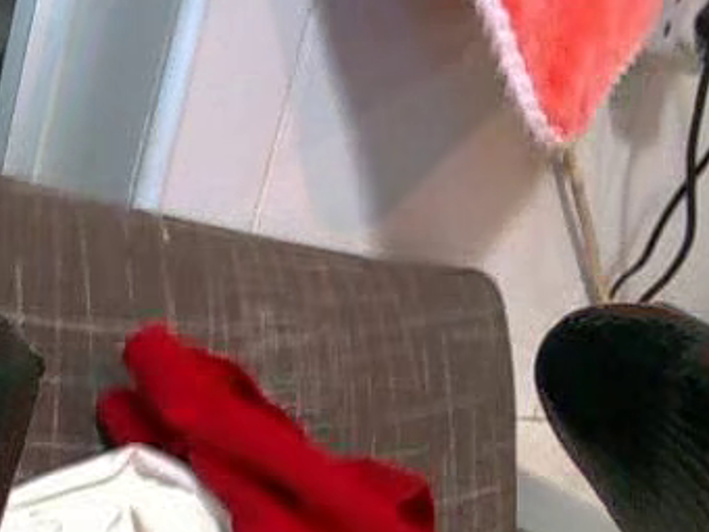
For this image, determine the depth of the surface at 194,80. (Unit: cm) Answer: It's about 39.6 cm away.
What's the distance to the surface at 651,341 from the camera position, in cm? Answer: 9.0 cm, roughly.
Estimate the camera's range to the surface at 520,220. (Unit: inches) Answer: Looks like 21.8 in.
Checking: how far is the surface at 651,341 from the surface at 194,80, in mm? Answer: Roughly 337 mm in a straight line.
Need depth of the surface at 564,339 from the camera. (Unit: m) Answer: About 0.103 m.
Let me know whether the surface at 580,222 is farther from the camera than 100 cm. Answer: no
